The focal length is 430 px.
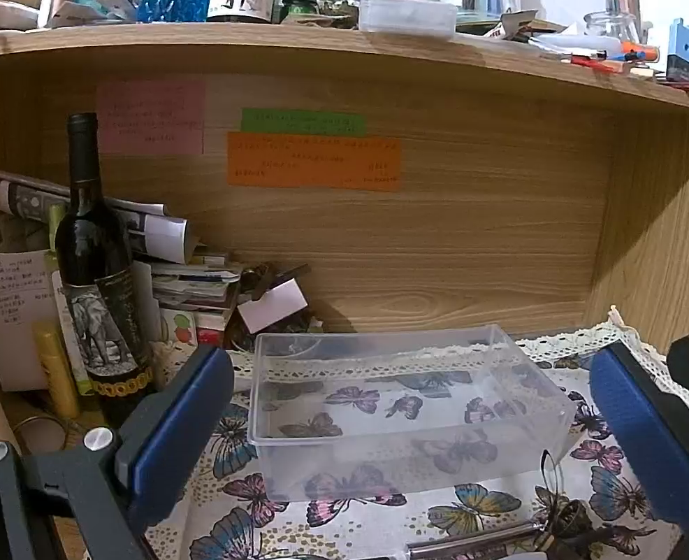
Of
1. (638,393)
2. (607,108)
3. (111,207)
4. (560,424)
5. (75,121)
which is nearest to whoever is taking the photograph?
(638,393)

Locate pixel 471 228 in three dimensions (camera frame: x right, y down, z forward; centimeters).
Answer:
(16.4, -6.6, 53.6)

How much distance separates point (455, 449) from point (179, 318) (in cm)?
28.3

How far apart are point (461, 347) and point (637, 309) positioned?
0.258 m

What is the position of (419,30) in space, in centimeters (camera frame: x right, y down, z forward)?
(4.3, -15.6, 23.4)

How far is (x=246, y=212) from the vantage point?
49.7 cm

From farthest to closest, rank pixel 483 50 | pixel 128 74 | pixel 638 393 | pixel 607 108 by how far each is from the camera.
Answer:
1. pixel 607 108
2. pixel 128 74
3. pixel 483 50
4. pixel 638 393

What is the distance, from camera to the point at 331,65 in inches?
13.37

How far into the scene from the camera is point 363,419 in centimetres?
41.5

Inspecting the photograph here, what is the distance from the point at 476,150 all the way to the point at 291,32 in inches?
12.87

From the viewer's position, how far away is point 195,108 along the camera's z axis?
0.445 meters

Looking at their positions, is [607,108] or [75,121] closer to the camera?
[75,121]

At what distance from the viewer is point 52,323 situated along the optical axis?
35.2 cm

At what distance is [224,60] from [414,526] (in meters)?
0.403

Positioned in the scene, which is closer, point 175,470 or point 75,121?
point 175,470

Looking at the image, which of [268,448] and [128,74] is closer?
[268,448]

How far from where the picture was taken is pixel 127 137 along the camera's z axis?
44.6 cm

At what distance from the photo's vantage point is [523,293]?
1.903 feet

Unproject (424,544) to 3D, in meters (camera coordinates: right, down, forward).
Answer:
(0.049, 0.196, 0.268)

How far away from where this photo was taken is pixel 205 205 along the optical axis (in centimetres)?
48.8

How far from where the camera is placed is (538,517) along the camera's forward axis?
11.18 inches

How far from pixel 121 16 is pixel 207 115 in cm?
19.2

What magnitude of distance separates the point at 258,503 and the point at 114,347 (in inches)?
6.84
